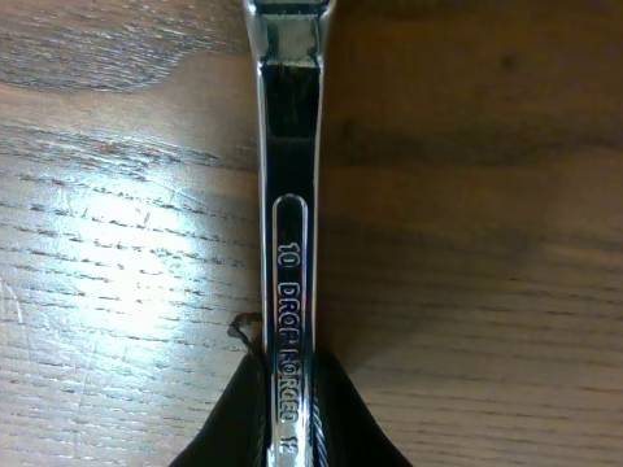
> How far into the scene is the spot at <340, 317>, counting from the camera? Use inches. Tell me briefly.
The distance between the lens and the spot at <340, 317> is 3.6 inches.
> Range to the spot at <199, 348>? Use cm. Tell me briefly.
The camera is separated from the spot at <199, 348> by 9.4 centimetres.
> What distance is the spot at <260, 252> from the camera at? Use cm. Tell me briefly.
The estimated depth of the spot at <260, 252> from the camera is 8.0 centimetres.
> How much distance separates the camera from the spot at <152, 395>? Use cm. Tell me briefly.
From the viewpoint of this photo, the spot at <152, 395> is 10.0 centimetres away.
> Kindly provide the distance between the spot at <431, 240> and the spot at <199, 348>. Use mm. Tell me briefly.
The real-world distance between the spot at <431, 240> and the spot at <199, 348> is approximately 56 millimetres.
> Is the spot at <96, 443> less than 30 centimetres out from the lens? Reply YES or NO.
YES
